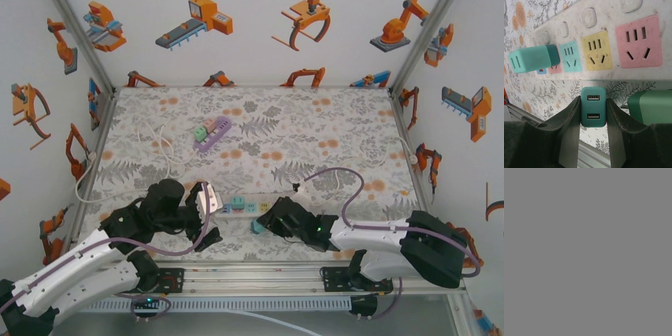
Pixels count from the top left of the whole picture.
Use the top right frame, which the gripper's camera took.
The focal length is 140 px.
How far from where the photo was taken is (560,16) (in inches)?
5.93

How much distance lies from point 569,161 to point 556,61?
4.87 inches

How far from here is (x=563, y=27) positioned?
6.00 inches

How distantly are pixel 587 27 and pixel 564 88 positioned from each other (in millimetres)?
142

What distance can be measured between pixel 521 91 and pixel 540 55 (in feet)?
1.068

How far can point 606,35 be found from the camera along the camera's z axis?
0.375ft

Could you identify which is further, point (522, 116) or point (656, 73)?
point (522, 116)

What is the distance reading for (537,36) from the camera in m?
0.199

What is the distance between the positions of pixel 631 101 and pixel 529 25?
0.825ft

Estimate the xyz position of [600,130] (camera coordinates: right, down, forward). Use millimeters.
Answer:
(19, 72, 212)

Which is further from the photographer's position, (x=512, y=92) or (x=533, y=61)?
(x=512, y=92)

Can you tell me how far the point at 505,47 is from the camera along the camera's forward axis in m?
0.419

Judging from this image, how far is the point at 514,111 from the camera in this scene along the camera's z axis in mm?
604

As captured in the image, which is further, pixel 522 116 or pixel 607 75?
pixel 522 116

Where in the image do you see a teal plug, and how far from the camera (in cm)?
(593, 112), 13.4 cm

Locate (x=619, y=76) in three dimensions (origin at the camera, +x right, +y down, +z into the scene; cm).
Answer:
(2.7, -0.7, 11.8)

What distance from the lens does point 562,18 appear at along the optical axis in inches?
5.85

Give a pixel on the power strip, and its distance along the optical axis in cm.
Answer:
[623,21], 10.1 cm

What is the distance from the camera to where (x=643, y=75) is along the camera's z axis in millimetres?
102
